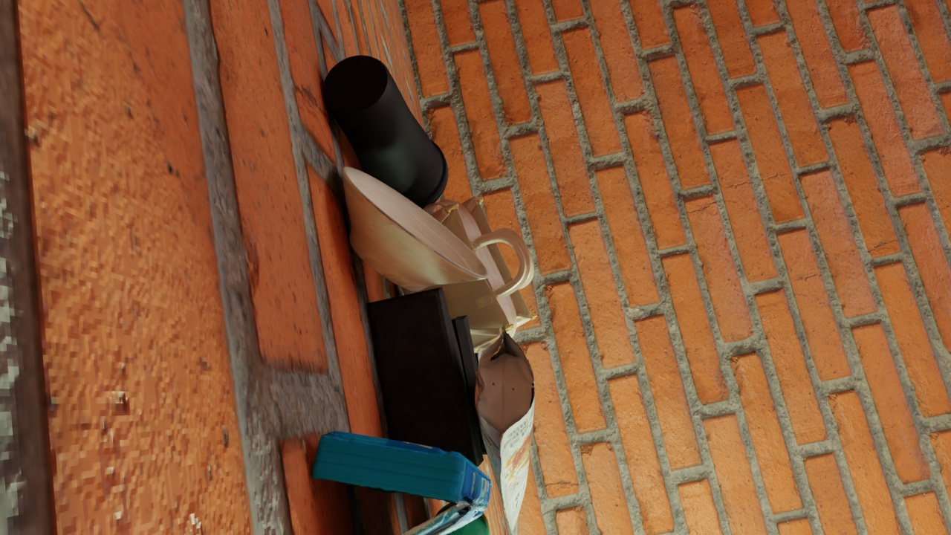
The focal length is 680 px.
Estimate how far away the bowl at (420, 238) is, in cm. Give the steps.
Edge pixels: (342, 179), (486, 277)
Actual size parallel to the image plane ≈ 17.3 cm
Size in pixels = √((486 − 342)² + (277 − 179)²) = 174 px
Distance from the camera = focal length × actual size ÷ size in pixels = 680 × 17.3 ÷ 174 = 67.6 cm
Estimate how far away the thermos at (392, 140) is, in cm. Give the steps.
Edge pixels: (337, 62), (430, 204)
Actual size parallel to the image plane ≈ 19.7 cm
Size in pixels = √((430 − 337)² + (204 − 62)²) = 170 px
Distance from the camera = focal length × actual size ÷ size in pixels = 680 × 19.7 ÷ 170 = 78.8 cm
